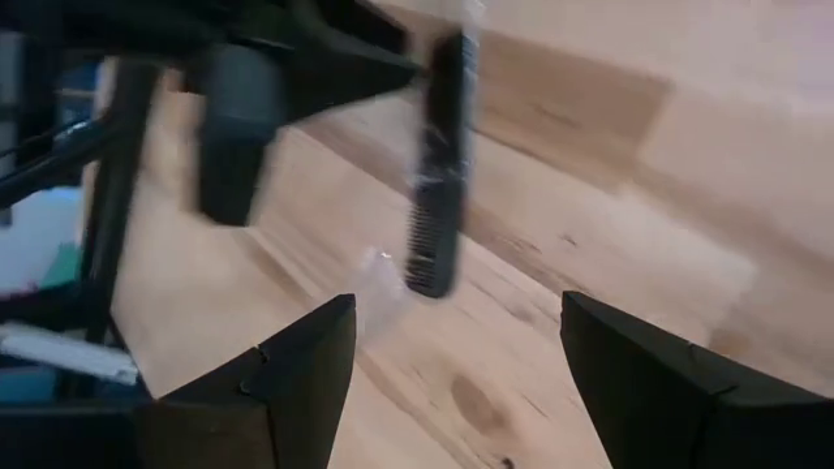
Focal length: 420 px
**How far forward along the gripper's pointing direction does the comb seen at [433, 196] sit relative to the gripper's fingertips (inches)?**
4.3

